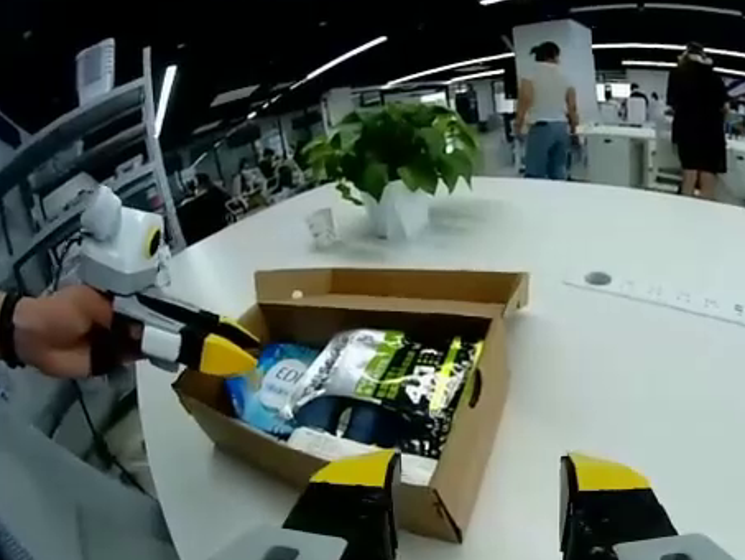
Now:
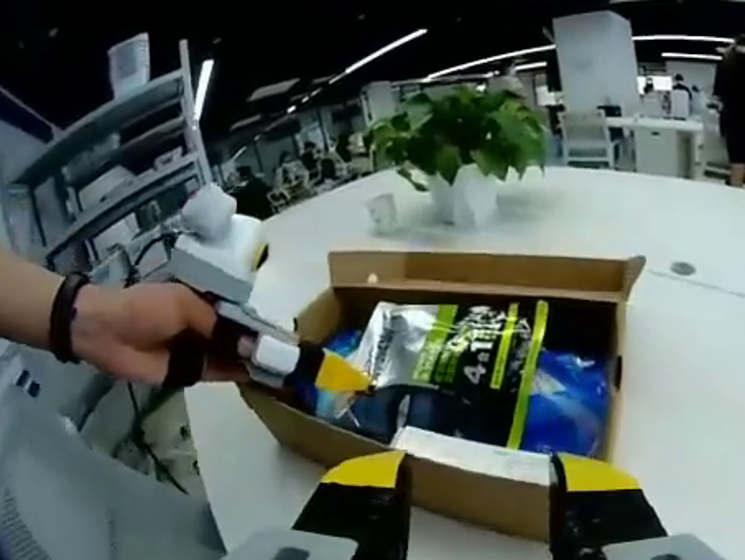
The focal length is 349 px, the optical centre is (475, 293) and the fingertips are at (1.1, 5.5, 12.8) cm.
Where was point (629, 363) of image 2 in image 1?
[524, 374]
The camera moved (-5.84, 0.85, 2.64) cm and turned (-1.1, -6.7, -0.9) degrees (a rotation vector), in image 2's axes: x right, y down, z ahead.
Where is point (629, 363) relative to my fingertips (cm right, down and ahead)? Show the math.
Same point in image 1: (524, 374)
Lens distortion: too large to triangulate
Depth ≈ 30.7 cm
Right of the camera ≈ 14.7 cm
Down from the camera ≈ 6.7 cm
From the fingertips = (right, down, depth) − fingertips = (14.7, 6.7, 30.7) − (1.1, 5.5, 12.8) = (13.6, 1.2, 17.9) cm
If I closed now, would that point be between the fingertips? no
